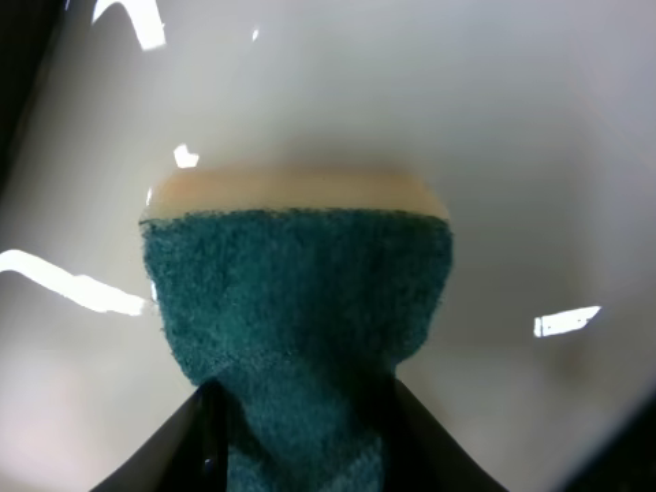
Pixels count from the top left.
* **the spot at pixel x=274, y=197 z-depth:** 98 mm.
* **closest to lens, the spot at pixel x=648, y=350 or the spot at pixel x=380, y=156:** The spot at pixel x=380, y=156.
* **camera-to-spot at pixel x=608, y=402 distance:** 127 mm.
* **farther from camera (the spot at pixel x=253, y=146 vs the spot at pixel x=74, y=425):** The spot at pixel x=74, y=425.
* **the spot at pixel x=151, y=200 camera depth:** 97 mm.
